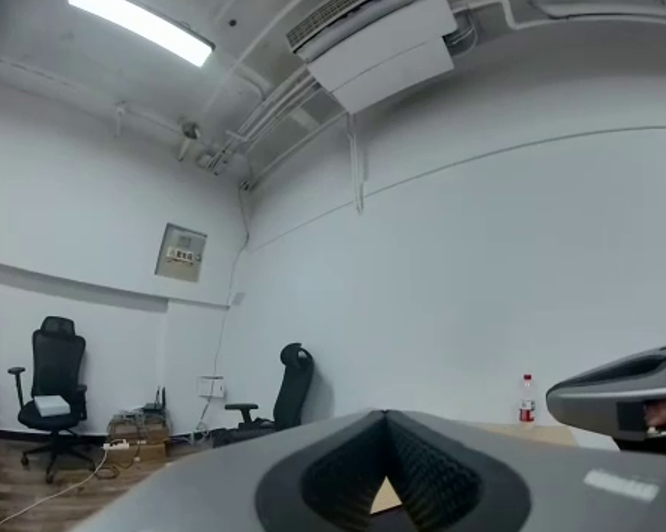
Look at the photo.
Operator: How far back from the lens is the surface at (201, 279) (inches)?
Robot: 103.0 in or so.
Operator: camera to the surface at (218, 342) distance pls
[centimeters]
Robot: The camera is 260.0 cm from the surface at (218, 342).
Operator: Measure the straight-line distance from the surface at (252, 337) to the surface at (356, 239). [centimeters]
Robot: approx 150.7 cm
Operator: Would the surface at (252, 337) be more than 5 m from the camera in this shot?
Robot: no
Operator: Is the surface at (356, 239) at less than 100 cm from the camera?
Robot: no
